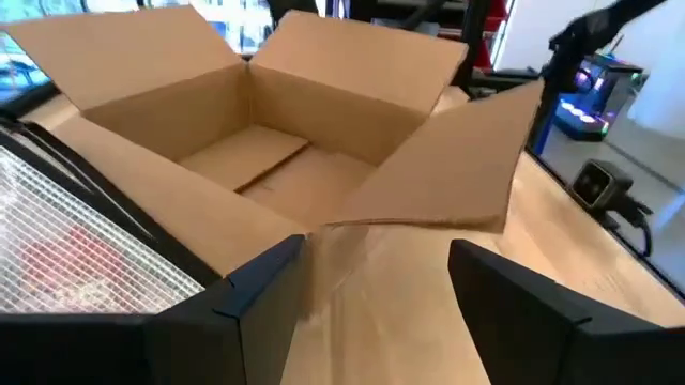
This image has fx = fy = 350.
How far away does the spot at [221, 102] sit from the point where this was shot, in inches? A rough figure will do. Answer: 17
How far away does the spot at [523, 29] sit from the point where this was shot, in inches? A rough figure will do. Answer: 102
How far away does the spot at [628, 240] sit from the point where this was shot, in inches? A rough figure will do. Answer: 14
